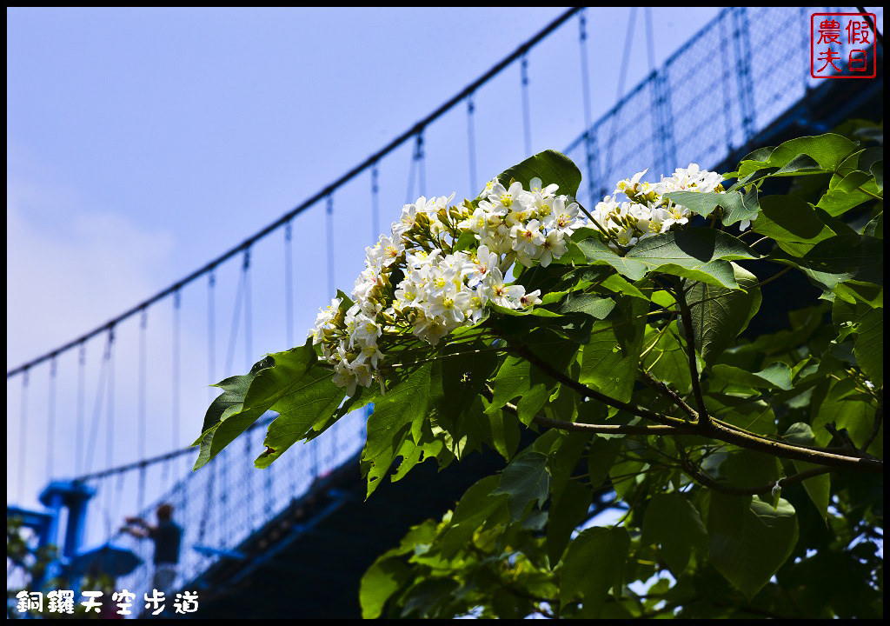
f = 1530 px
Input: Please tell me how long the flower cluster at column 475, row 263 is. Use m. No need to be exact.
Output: 0.4 m
